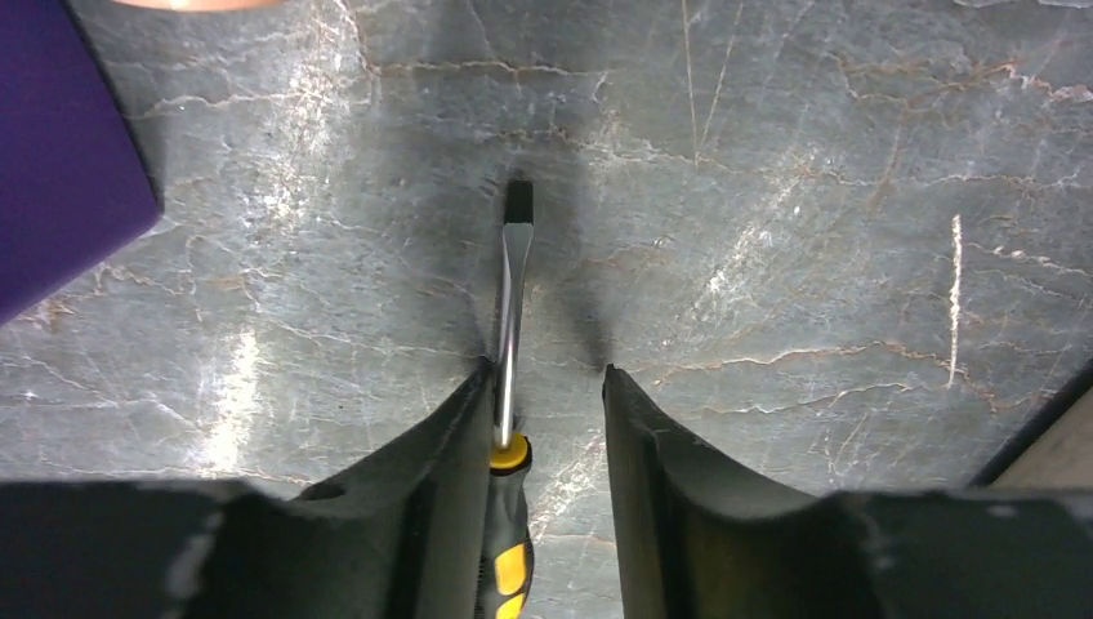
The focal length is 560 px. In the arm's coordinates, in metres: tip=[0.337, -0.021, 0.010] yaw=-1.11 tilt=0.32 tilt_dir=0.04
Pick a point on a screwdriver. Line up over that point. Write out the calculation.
Screwdriver: pixel (507, 568)
Where the gripper would land: (546, 372)
Error right in the picture ≈ -0.014 m
Error up in the picture ≈ -0.051 m
Picture right, in the arm's axes = (cos(yaw), sin(yaw)) = (cos(-1.11), sin(-1.11)) = (0.445, -0.896)
Picture up, in the arm's axes = (-sin(yaw), cos(yaw)) = (0.896, 0.445)
Move = error right × picture right + error up × picture up = -0.014 × (0.445, -0.896) + (-0.051) × (0.896, 0.445) = (-0.052, -0.010) m
Goal = tip + move = (0.337, -0.021) + (-0.052, -0.010) = (0.285, -0.031) m
Distance to move = √((-0.052)² + (-0.010)²) = 0.053 m
Lined up before the move (within 0.02 m)? 0.053 ≥ 0.02, so no
